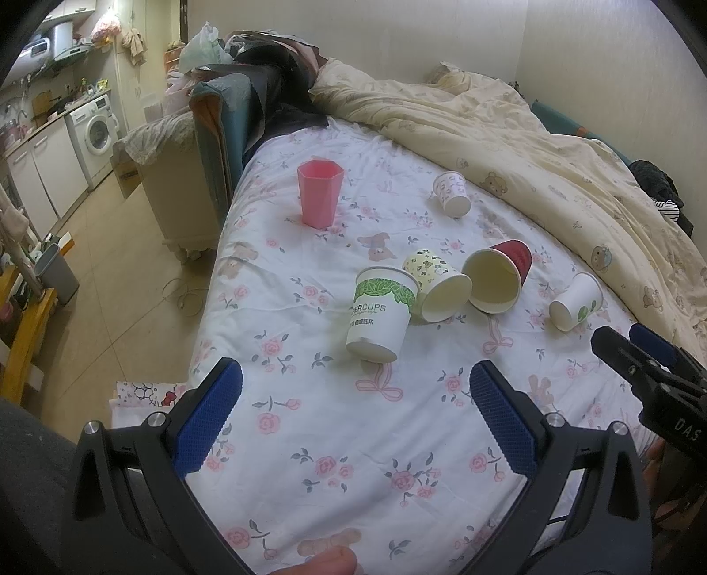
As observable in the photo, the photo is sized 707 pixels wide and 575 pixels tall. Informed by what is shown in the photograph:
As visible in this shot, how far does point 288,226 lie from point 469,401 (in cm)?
34.5

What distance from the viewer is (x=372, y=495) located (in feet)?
0.592

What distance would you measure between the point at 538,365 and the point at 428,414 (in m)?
0.174

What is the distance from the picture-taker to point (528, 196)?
47.2 centimetres

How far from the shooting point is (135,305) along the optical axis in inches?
32.32

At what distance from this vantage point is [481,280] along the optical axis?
1.083 feet

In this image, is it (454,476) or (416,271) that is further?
(416,271)

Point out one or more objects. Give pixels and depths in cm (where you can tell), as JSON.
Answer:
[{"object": "green-leaf paper cup", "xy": [380, 314], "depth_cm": 25.2}, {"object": "floral bed sheet", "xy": [336, 442], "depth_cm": 21.2}, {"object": "grey bin", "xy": [55, 274]}, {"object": "pink plastic cup", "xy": [319, 193], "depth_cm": 37.2}, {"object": "yellow patterned cup", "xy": [438, 284], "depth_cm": 28.0}]

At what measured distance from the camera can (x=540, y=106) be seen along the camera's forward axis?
104.1 centimetres

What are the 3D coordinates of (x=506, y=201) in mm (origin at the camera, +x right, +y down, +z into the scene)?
(338, -185, 520)

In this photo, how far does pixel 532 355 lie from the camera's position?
11.64 inches

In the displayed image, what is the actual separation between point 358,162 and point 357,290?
1.285 ft

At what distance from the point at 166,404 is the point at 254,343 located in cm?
42.9

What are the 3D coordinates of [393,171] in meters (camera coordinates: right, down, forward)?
(0.085, -0.250, 0.565)

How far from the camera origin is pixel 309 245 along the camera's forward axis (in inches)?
15.25

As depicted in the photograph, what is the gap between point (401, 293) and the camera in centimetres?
26.6

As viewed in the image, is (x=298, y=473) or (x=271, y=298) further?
(x=271, y=298)

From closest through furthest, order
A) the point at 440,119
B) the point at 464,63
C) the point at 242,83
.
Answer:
the point at 242,83 → the point at 440,119 → the point at 464,63
